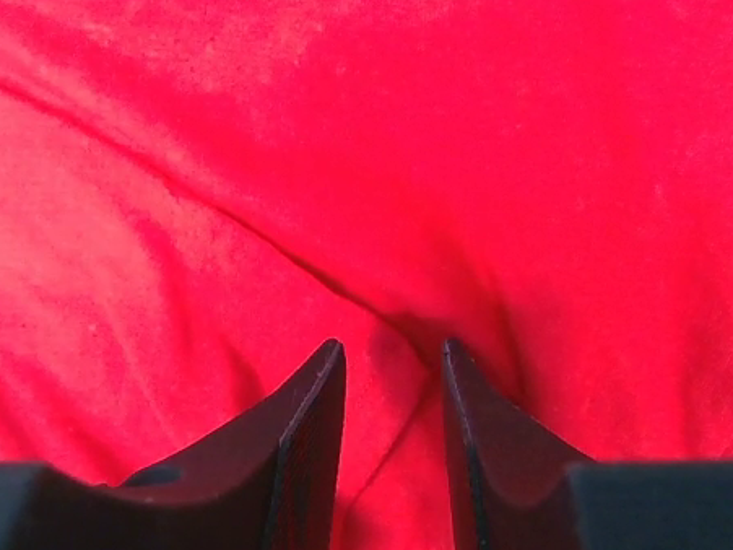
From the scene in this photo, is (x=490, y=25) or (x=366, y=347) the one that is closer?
(x=490, y=25)

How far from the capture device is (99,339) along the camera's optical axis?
0.20 m

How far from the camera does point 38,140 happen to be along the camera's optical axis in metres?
0.19

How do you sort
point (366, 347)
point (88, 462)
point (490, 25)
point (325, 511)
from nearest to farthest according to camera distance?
point (325, 511) → point (490, 25) → point (366, 347) → point (88, 462)

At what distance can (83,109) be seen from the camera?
18.3 centimetres

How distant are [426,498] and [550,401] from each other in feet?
0.15

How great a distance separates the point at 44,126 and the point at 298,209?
8.5 cm

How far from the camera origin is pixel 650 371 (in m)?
0.14

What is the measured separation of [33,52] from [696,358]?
0.19m

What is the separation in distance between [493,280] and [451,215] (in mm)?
18

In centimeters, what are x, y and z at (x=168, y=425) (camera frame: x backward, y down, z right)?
(-19.6, 4.5, -5.9)

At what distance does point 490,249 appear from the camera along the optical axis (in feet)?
0.48

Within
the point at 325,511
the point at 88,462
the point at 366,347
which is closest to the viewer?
the point at 325,511

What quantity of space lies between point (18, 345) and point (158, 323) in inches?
2.23

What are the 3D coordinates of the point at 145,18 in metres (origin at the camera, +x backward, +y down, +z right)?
(-0.170, -0.067, -0.058)

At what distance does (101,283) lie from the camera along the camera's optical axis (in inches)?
7.73

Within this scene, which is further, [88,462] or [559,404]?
[88,462]

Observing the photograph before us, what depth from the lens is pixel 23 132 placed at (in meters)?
0.20

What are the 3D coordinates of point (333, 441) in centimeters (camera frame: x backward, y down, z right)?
(-12.5, 3.2, -0.6)

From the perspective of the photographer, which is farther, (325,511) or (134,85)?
(134,85)

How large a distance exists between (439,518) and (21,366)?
142 mm

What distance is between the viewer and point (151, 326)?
192 millimetres

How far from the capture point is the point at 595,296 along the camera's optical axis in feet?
0.46
